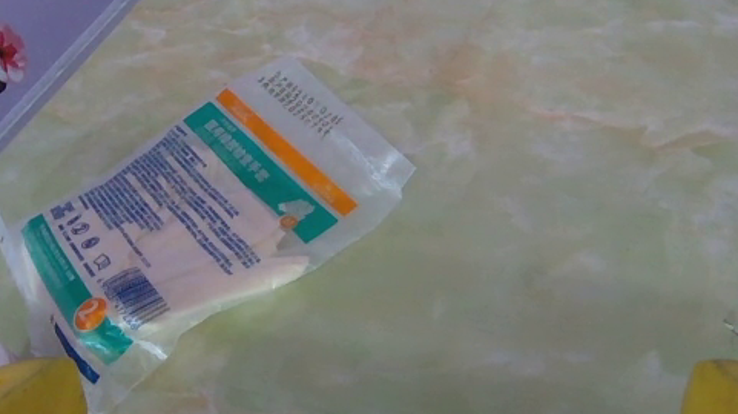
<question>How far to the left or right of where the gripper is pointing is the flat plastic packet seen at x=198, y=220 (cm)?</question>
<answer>6.1 cm left</answer>
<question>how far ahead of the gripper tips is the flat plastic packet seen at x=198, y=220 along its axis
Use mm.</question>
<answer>About 96 mm</answer>
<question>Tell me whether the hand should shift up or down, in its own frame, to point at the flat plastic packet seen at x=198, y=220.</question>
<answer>Down</answer>
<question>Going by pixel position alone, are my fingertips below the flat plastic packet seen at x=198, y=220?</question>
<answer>Yes</answer>
